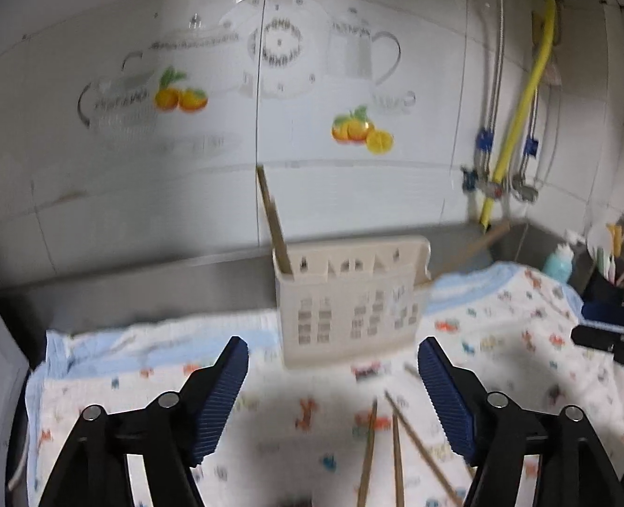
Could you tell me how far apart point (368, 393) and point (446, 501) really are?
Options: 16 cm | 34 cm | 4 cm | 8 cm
16 cm
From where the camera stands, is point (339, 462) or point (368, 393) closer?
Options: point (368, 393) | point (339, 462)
point (339, 462)
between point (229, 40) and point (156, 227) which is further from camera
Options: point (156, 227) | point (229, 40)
point (156, 227)
